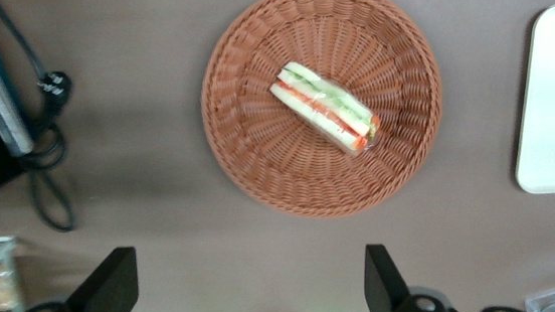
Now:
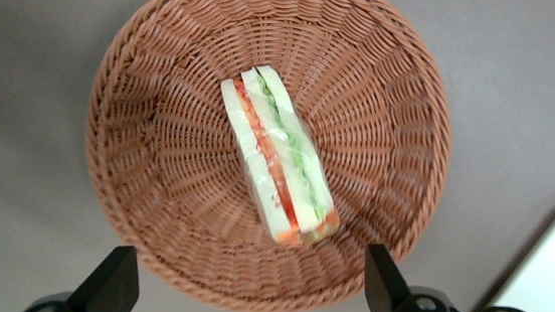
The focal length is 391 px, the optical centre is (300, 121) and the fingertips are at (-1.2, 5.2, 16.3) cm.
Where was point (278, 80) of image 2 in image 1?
[300, 67]
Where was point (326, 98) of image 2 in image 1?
[334, 57]
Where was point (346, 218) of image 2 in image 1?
[393, 119]
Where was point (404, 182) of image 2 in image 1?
[413, 74]
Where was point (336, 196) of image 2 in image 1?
[378, 109]
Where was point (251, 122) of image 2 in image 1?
[301, 99]
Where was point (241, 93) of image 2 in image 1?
[285, 87]
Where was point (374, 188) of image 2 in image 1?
[399, 90]
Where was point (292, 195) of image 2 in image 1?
[347, 121]
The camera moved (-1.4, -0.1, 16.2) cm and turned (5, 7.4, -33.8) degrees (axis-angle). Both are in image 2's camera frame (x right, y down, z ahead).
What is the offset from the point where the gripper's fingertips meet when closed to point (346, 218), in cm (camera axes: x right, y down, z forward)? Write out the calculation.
In image 1: (393, 119)
Lens distortion: small
Without the rotation = (393, 119) rotated by (-5, -7.4, 33.8) degrees = (320, 188)
Parallax in y = 188 - 218 = -30 px
Pixels from centre = 188 - 121 = 67 px
Depth = (focal length × move down - pixels from centre × move ahead) / parallax = (391 × (-0.1) - 67 × 16.2) / (-30) = (-39.1 - 1085.4) / (-30) = -1124.5 / (-30) = 37.5 cm
Right of the camera = (x - centre x) × depth / focal length = (346 - 300) × 37.5 / 391 = 4.4 cm
Down from the camera = (y - centre y) × depth / focal length = (218 - 121) × 37.5 / 391 = 9.3 cm
Offset = (right, down, depth) - fingertips = (4.4, 9.3, 37.5) - (-1.2, 5.2, 16.3) = (5.6, 4.1, 21.2) cm
Between the fingers? no
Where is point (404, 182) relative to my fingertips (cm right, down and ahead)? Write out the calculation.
In image 1: (413, 74)
Lens distortion: small
Without the rotation = (413, 74) rotated by (-5, -7.4, 33.8) degrees = (360, 162)
Parallax in x = 360 - 404 = -44 px
Pixels from centre = 360 - 300 = 60 px
Depth = (focal length × move right - pixels from centre × move ahead) / parallax = (391 × (-1.4) - 60 × 16.2) / (-44) = (-547.4 - 972) / (-44) = -1519.4 / (-44) = 34.5 cm
Right of the camera = (x - centre x) × depth / focal length = (404 - 300) × 34.5 / 391 = 9.2 cm
Down from the camera = (y - centre y) × depth / focal length = (182 - 121) × 34.5 / 391 = 5.4 cm
Offset = (right, down, depth) - fingertips = (9.2, 5.4, 34.5) - (-1.2, 5.2, 16.3) = (10.4, 0.2, 18.2) cm
Between the fingers? no
